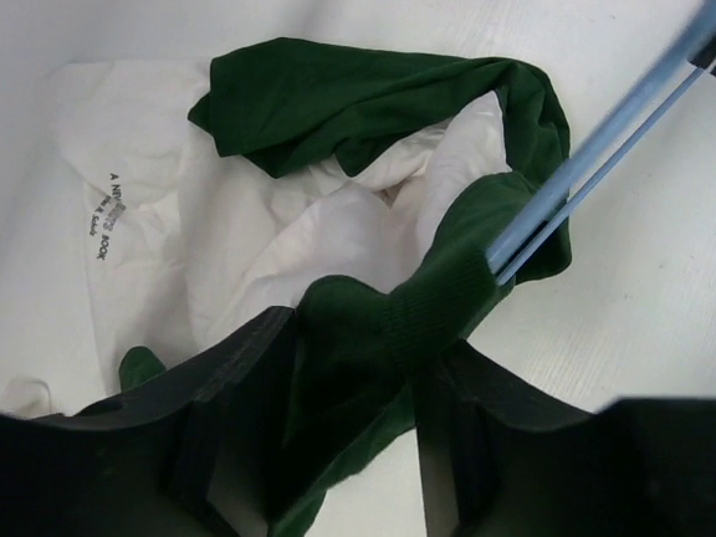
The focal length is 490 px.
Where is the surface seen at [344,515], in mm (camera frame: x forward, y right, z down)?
(381, -10, 194)

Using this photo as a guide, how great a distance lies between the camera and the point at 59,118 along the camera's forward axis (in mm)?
376

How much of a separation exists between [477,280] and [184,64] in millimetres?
347

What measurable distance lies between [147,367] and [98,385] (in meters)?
0.06

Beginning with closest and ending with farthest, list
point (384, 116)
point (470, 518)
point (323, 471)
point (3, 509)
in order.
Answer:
point (3, 509) < point (470, 518) < point (323, 471) < point (384, 116)

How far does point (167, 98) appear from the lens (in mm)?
371

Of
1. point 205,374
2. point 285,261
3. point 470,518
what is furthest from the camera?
point 285,261

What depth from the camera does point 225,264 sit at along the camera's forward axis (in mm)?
364

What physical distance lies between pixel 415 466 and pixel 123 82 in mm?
375

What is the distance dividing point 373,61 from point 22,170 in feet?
0.97

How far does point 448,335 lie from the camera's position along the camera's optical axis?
117mm

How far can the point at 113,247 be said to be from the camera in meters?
0.38

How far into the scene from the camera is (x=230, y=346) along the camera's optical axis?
0.356 feet

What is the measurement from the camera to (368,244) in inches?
12.69

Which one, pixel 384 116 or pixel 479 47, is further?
pixel 479 47

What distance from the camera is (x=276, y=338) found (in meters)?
0.12

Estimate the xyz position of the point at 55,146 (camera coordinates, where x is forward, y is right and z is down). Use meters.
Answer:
(0.393, -0.244, -0.099)

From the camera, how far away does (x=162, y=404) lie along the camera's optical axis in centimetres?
7.5

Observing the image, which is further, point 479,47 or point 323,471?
point 479,47

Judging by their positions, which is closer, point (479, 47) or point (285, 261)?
point (285, 261)

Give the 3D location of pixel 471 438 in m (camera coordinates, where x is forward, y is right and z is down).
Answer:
(0.065, 0.015, 0.023)

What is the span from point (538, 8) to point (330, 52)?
6.75 inches

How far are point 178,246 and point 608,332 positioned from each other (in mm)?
339
